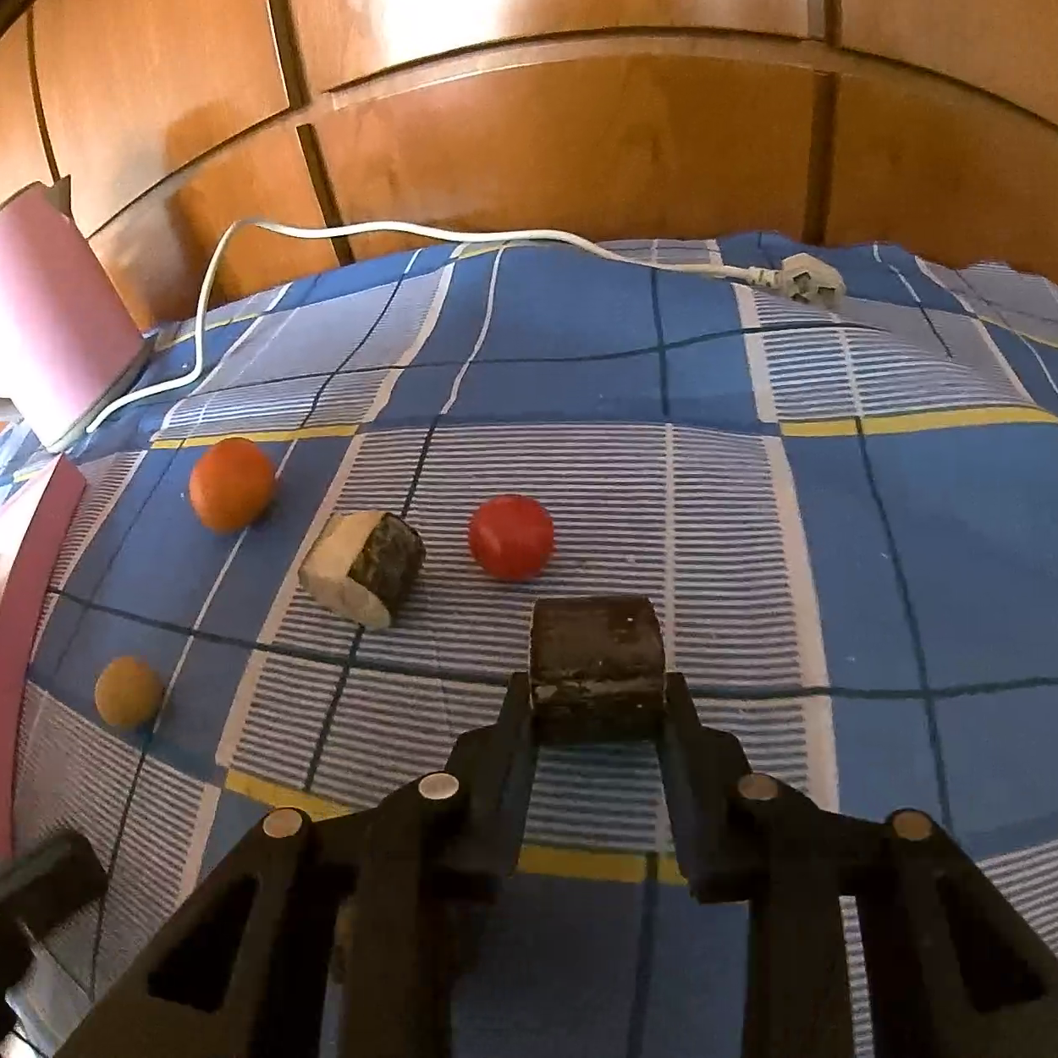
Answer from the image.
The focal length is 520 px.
> Looking at this image, is the orange fruit at [234, 479] placed to the right or the left of the red ball-shaped fruit at [511, 532]?
left
> Is the 10 mm finger gap too small to fit the red ball-shaped fruit at [511, 532]?
yes
